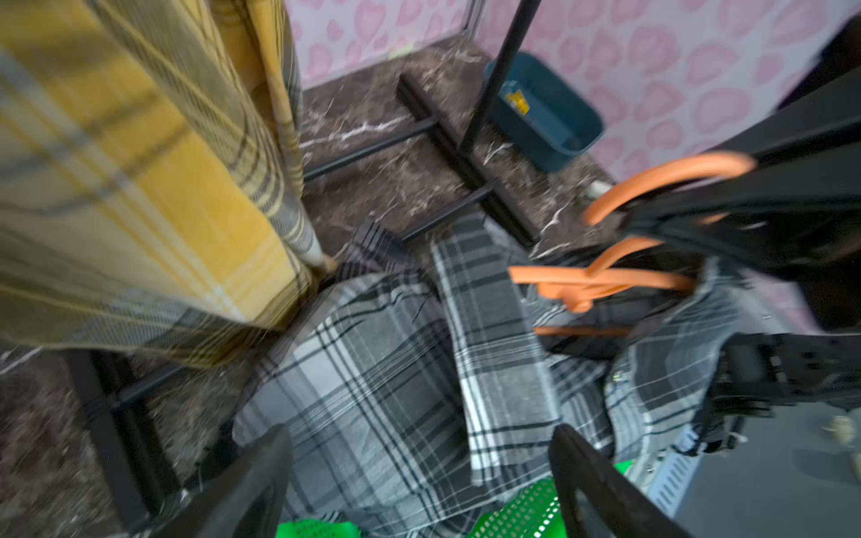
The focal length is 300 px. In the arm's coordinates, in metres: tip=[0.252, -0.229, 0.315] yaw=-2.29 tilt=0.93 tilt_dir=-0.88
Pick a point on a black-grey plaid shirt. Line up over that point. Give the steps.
Black-grey plaid shirt: at (419, 393)
Going straight down, the gripper lands at: (388, 429)
Error right in the picture ~ 0.018 m
Error up in the picture ~ 0.019 m
Picture right, in the arm's axes = (cos(yaw), sin(yaw)) = (cos(-2.29), sin(-2.29)) = (-0.659, -0.752)
Picture up, in the arm's axes = (-sin(yaw), cos(yaw)) = (0.752, -0.659)
Move = error right * picture right + error up * picture up = 0.018 * (-0.659, -0.752) + 0.019 * (0.752, -0.659) = (0.002, -0.026) m
New position = tip + move = (0.252, -0.229) + (0.002, -0.026) = (0.254, -0.255) m
Distance to move = sqrt(0.002**2 + (-0.026)**2) = 0.026 m
Lined up before the move (within 0.02 m)? 0.026 >= 0.02, so no
